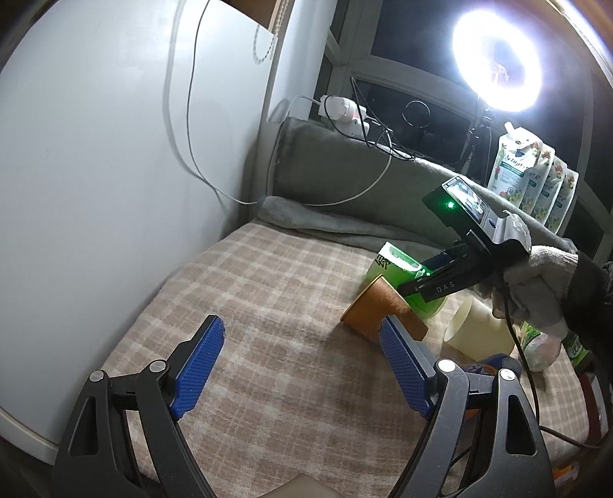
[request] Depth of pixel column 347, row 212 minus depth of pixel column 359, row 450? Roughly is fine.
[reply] 12 inches
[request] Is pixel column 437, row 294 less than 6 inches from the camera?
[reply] nope
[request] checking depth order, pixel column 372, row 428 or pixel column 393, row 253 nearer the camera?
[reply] pixel column 372, row 428
